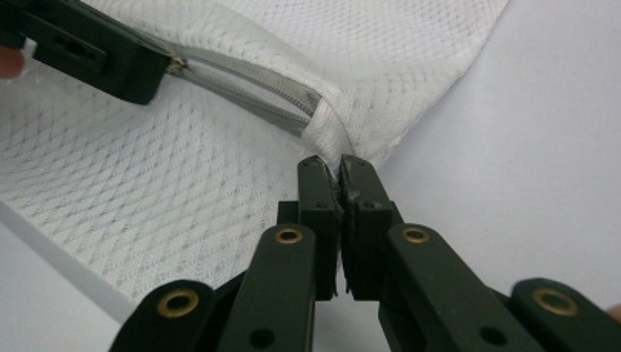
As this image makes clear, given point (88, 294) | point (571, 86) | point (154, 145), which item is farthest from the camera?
point (571, 86)

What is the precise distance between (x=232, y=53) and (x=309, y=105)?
3.7cm

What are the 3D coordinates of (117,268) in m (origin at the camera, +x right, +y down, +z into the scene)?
(-0.076, 0.036, 0.131)

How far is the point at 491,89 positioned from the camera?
19.6 centimetres

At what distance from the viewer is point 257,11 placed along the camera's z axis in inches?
9.98

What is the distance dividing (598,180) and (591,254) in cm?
4.2

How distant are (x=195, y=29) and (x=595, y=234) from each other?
0.616 feet

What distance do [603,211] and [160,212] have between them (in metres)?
0.194

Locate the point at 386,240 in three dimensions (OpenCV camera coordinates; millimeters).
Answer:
(16, 14, 70)

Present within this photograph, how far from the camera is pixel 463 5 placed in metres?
0.244

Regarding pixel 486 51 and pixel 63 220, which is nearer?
pixel 63 220

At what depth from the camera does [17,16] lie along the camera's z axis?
0.392 ft

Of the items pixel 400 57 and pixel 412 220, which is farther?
pixel 400 57

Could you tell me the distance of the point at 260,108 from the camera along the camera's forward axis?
0.463ft

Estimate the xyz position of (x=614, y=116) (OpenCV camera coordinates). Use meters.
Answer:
(0.166, -0.033, 0.180)

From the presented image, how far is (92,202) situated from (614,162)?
0.249 m

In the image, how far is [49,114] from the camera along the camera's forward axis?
0.179m

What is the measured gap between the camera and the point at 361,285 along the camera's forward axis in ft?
0.257

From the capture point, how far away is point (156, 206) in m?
0.146

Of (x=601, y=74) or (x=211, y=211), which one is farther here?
(x=601, y=74)

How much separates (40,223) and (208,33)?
4.51 inches

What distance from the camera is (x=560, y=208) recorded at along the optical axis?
0.486 feet

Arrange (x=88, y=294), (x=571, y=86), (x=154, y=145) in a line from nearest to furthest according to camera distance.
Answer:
(x=88, y=294) → (x=154, y=145) → (x=571, y=86)
